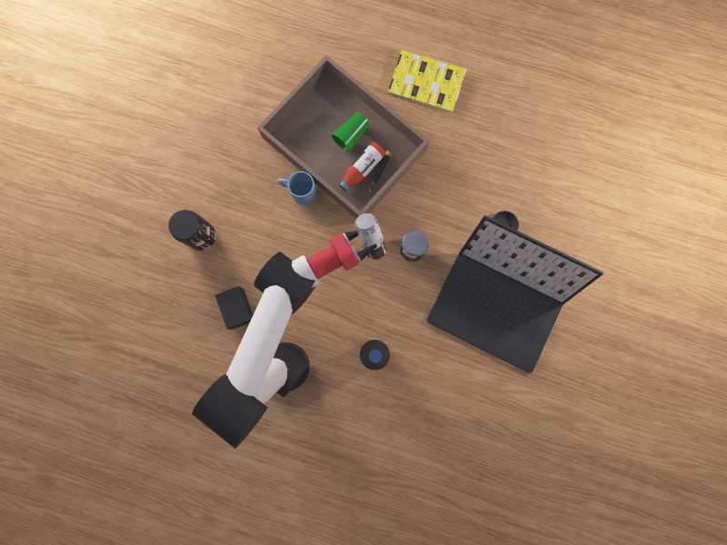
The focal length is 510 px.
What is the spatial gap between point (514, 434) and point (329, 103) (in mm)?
1115

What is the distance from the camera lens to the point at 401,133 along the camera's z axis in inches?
61.10

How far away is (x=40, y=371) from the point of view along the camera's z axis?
57.80 inches

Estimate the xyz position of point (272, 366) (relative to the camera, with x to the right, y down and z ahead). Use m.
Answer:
(-0.224, 0.231, 1.257)

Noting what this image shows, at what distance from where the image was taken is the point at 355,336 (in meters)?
1.48

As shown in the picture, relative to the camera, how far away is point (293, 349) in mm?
1437

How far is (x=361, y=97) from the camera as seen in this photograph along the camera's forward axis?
1.55m

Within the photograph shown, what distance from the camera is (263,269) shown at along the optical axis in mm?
1196

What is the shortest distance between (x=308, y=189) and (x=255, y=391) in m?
0.67

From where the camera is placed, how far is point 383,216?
1.52 metres

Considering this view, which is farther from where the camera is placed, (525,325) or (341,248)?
(525,325)

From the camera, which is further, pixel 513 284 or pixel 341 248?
pixel 513 284

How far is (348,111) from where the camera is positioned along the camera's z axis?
61.53 inches

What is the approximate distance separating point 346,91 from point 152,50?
2.043 ft

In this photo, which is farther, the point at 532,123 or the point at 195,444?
the point at 532,123

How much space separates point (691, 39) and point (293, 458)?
1.74 meters

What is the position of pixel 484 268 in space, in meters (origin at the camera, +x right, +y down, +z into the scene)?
(0.352, -0.012, 1.487)
